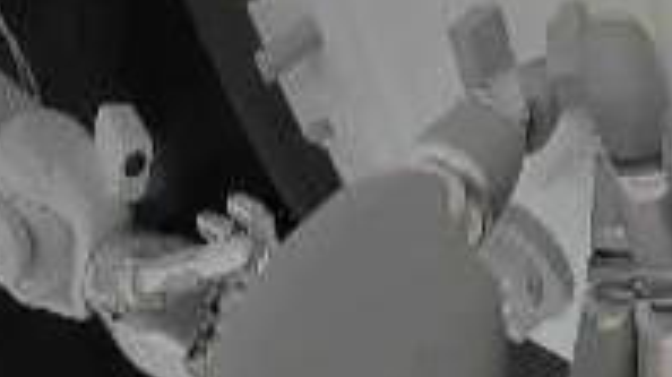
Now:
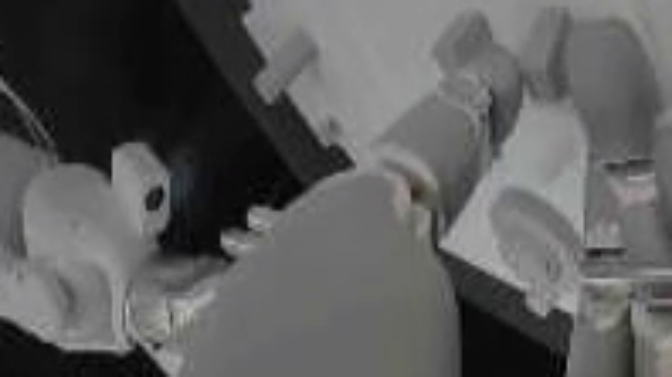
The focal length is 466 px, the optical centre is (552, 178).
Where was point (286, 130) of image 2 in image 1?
[269, 123]
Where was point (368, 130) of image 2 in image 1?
[361, 130]
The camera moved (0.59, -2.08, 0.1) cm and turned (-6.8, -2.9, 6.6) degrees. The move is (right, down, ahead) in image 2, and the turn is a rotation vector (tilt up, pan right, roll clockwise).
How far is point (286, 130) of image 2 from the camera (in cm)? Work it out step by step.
Same point in image 1: (269, 123)
Lens distortion: too large to triangulate
Estimated depth ≈ 52.9 cm
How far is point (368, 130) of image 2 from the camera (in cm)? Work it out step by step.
Same point in image 1: (361, 130)
Lens distortion: too large to triangulate
Estimated depth ≈ 29.3 cm
